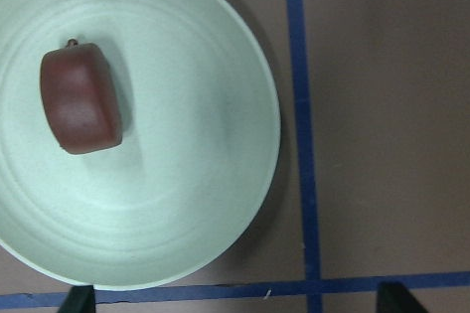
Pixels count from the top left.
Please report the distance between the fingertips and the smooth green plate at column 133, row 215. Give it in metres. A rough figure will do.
0.15

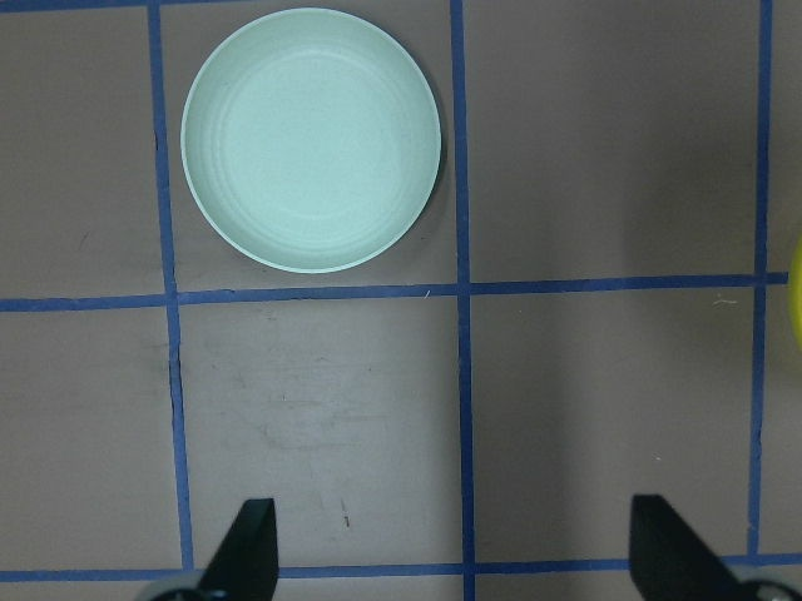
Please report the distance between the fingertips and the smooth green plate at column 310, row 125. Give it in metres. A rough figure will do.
0.37

